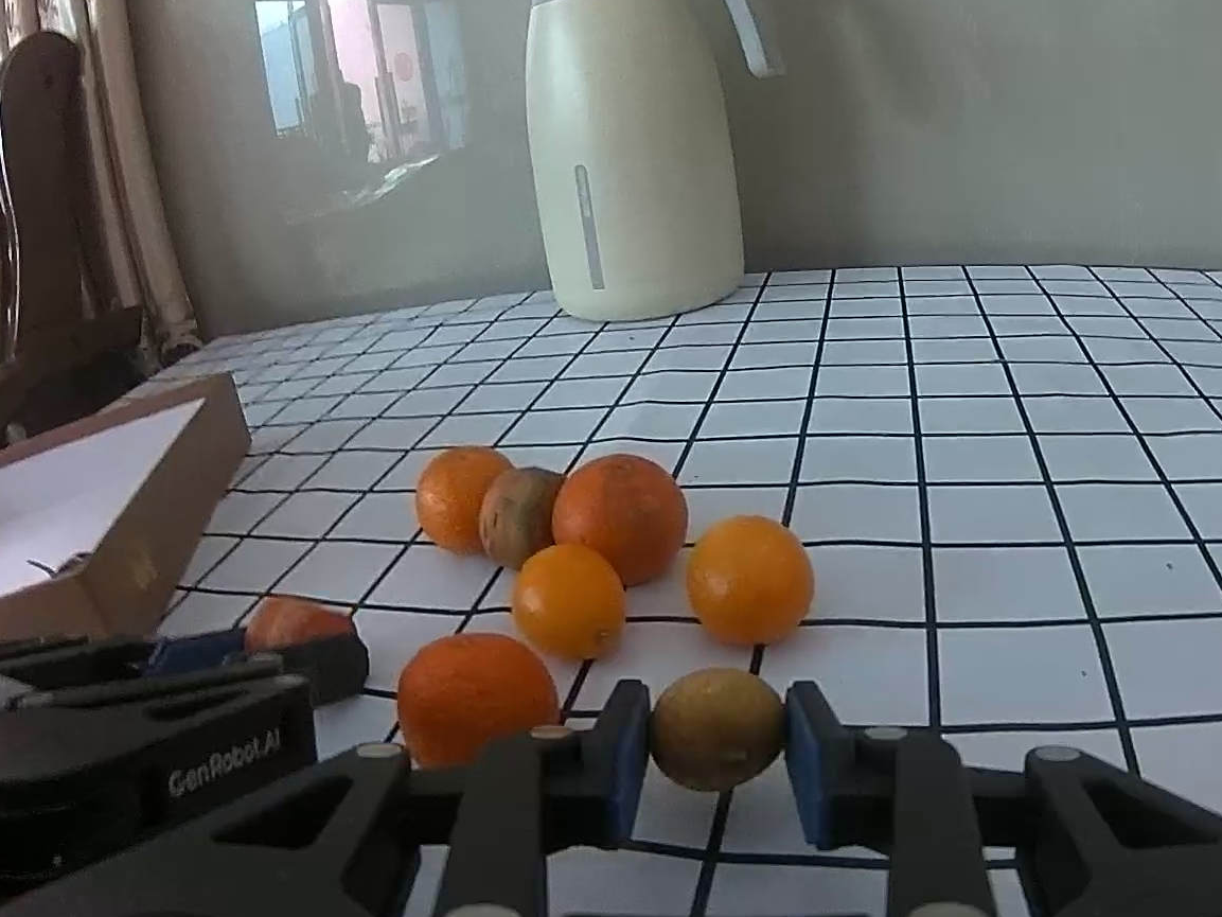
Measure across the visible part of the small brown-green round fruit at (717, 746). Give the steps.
Actual size ≈ 2.2 cm
Edges: (717, 667), (717, 793)
Apparent size = 793 - 667 = 126 px
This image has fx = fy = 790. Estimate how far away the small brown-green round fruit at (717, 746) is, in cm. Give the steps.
Depth = focal length × actual size / apparent size = 790 × 2.2 / 126 = 13.8 cm
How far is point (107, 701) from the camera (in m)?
0.116
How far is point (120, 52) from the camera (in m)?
0.532
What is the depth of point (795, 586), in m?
0.204
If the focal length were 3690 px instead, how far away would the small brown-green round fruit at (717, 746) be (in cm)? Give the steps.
Depth = focal length × actual size / apparent size = 3690 × 2.2 / 126 = 64.4 cm
